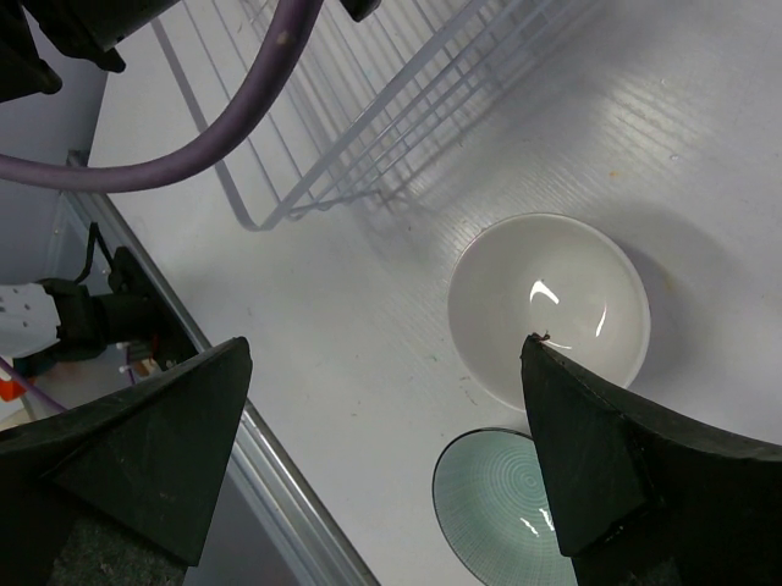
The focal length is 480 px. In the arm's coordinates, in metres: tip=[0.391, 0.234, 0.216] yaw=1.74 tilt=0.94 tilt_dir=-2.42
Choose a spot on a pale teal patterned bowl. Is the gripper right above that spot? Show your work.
Pale teal patterned bowl: pixel (486, 488)
Going straight down, the gripper lands at: (575, 289)
Error right in the picture ≈ -0.049 m
Error up in the picture ≈ -0.145 m
Picture right, in the arm's axes = (cos(yaw), sin(yaw)) = (cos(1.74), sin(1.74)) = (-0.168, 0.986)
Picture up, in the arm's axes = (-sin(yaw), cos(yaw)) = (-0.986, -0.168)
Move = error right × picture right + error up × picture up = -0.049 × (-0.168, 0.986) + (-0.145) × (-0.986, -0.168) = (0.151, -0.024) m
New position = tip + move = (0.391, 0.234) + (0.151, -0.024) = (0.542, 0.210) m
Length of the move = √(0.151² + (-0.024)²) = 0.153 m
Lined up (within 0.02 m)? 0.153 ≥ 0.02, so no
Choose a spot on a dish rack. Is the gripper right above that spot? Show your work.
Dish rack: pixel (413, 66)
Going straight down, the gripper lands at: (575, 289)
Error right in the picture ≈ -0.054 m
Error up in the picture ≈ 0.120 m
Picture right, in the arm's axes = (cos(yaw), sin(yaw)) = (cos(1.74), sin(1.74)) = (-0.168, 0.986)
Picture up, in the arm's axes = (-sin(yaw), cos(yaw)) = (-0.986, -0.168)
Move = error right × picture right + error up × picture up = -0.054 × (-0.168, 0.986) + 0.120 × (-0.986, -0.168) = (-0.109, -0.073) m
New position = tip + move = (0.391, 0.234) + (-0.109, -0.073) = (0.282, 0.161) m
Length of the move = √((-0.109)² + (-0.073)²) = 0.131 m
Lined up (within 0.02 m)? 0.131 ≥ 0.02, so no
